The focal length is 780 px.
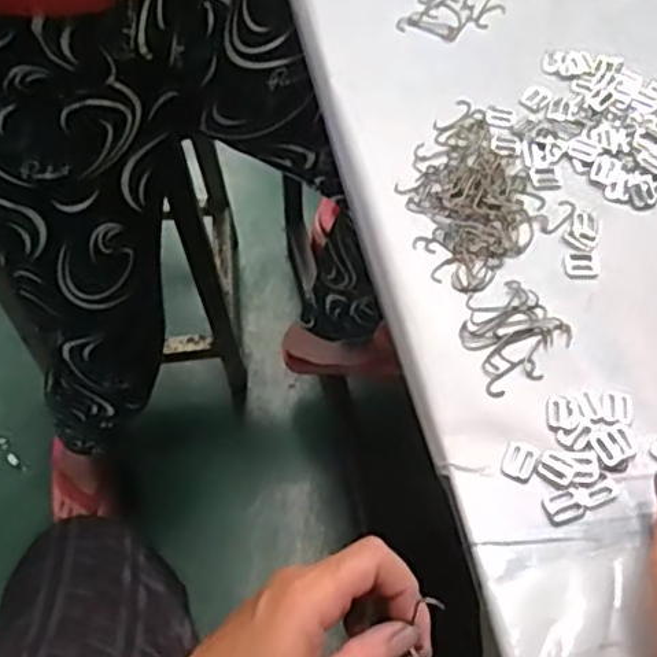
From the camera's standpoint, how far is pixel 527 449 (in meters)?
0.47

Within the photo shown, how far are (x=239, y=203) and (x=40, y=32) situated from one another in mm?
888

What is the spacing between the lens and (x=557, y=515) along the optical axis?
448 millimetres

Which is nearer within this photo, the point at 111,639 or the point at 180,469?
the point at 111,639

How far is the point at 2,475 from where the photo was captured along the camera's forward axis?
1.29 meters

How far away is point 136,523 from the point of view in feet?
4.21

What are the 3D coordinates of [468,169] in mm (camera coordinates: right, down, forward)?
(101, -115, 562)

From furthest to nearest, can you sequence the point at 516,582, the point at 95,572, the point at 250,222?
the point at 250,222, the point at 95,572, the point at 516,582

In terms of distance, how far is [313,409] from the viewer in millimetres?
1361

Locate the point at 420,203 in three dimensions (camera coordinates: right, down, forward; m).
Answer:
(0.065, -0.088, 0.548)

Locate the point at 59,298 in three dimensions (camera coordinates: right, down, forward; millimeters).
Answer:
(-257, -29, 760)

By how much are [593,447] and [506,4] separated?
15.07 inches

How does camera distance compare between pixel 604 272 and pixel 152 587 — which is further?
pixel 152 587

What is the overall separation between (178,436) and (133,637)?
761 mm

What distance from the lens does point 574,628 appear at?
42.2 centimetres

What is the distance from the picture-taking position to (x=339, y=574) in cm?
33.9

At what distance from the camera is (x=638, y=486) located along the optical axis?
453 millimetres

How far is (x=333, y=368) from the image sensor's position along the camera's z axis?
47.23 inches

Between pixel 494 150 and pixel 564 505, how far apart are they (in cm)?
26.3

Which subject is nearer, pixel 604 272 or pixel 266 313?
pixel 604 272

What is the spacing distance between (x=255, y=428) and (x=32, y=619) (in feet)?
2.62

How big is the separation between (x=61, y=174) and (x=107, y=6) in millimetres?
150

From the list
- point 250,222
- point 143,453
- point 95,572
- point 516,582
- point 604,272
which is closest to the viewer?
point 516,582
